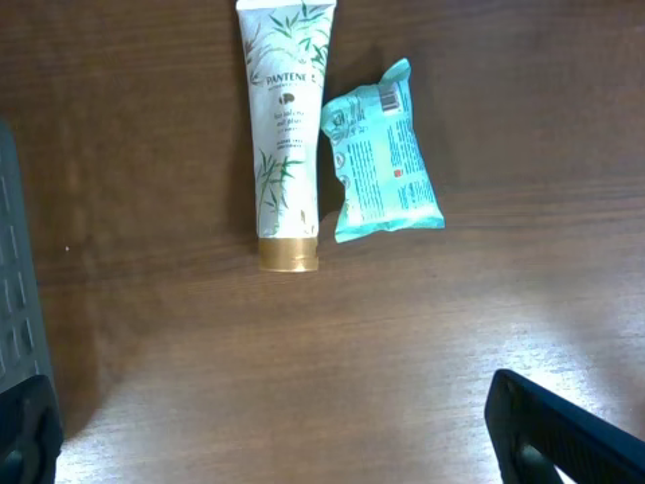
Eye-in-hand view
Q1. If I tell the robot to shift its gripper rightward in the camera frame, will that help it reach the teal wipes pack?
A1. Yes

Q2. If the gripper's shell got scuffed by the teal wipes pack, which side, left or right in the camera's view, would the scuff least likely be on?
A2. Left

